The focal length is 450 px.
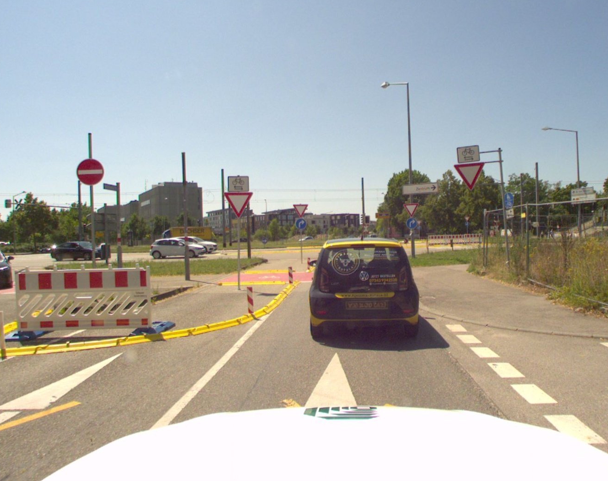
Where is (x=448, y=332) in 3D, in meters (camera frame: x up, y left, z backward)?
(-1.40, -2.24, -6.77)

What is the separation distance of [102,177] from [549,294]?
10.1 metres

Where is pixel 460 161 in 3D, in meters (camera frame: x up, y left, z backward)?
(2.24, -4.51, -12.50)

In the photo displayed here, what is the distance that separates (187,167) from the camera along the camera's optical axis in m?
16.9

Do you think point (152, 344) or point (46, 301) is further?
point (46, 301)

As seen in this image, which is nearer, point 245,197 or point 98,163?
point 98,163

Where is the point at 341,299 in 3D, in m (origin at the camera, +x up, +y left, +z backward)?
(-0.80, -0.54, -6.13)

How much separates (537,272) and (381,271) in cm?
562

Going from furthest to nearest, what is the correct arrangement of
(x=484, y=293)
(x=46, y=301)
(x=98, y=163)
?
(x=46, y=301) > (x=98, y=163) > (x=484, y=293)

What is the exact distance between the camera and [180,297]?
11.9 m

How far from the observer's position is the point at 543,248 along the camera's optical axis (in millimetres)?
9919

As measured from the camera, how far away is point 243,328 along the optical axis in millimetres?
7629

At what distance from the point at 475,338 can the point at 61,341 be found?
6.10 metres

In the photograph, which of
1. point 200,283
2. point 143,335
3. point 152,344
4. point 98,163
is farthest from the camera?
point 200,283

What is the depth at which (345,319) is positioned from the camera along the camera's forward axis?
20.2 feet

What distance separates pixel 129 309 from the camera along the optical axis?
31.1 ft

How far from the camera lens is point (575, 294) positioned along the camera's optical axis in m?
7.85

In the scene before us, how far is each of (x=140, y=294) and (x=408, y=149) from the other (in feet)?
57.5

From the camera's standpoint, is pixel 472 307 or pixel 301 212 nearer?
pixel 472 307

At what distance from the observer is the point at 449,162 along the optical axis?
14534mm

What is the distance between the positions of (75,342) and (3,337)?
1.36m

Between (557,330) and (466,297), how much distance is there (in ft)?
9.89

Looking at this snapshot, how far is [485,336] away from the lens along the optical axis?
255 inches
